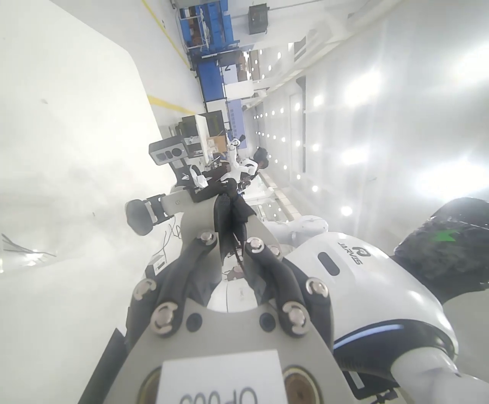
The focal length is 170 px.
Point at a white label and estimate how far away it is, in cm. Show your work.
Pixel: (248, 378)
Opposite edges: (161, 377), (282, 377)
Size in the image = 282 - 161 = 121 px
Actual size ~ 3.3 cm
Distance from the camera = focal length * actual size / size in the image = 170 * 3.3 / 121 = 4.6 cm
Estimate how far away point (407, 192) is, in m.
3.539
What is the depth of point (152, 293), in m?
0.072
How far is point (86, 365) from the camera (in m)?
0.279
